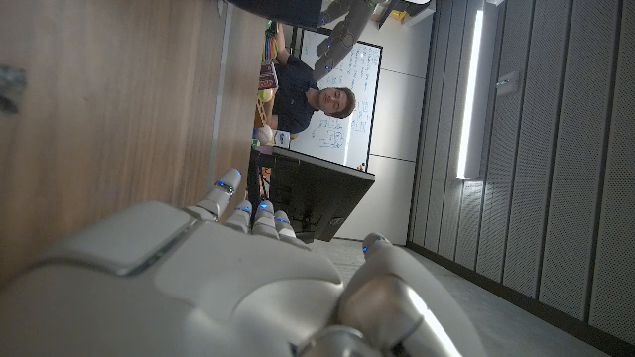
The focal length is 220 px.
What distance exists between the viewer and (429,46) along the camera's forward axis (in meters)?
2.398

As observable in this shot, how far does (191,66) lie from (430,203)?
233.6 centimetres

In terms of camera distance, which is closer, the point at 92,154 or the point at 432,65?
the point at 92,154

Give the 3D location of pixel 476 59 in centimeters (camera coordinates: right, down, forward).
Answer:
(121.3, -85.0, 163.1)

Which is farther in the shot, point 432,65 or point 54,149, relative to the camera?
point 432,65

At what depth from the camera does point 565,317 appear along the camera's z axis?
3.603 ft

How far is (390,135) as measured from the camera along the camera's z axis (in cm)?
237.2

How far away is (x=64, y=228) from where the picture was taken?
0.094 metres

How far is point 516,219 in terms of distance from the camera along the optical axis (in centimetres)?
136.2

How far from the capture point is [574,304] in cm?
106.9

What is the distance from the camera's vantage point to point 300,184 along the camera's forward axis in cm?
83.5

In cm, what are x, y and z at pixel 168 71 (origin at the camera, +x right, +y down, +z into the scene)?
(-10.1, -7.2, 15.3)

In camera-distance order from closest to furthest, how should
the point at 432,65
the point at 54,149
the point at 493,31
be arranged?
the point at 54,149 → the point at 493,31 → the point at 432,65

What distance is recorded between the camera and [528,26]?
55.76 inches

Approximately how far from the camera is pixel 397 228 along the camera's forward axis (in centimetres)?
242.8

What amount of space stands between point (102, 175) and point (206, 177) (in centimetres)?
14.6

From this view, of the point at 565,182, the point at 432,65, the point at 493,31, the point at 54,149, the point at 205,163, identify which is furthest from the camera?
the point at 432,65

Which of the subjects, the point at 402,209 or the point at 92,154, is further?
the point at 402,209

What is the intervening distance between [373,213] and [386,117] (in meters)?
0.968

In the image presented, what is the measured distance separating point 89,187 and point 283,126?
4.701ft

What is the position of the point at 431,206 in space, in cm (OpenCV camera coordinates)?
(113.4, 20.4, 211.5)

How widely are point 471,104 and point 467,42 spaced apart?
0.667 metres

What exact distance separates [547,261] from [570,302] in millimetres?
188
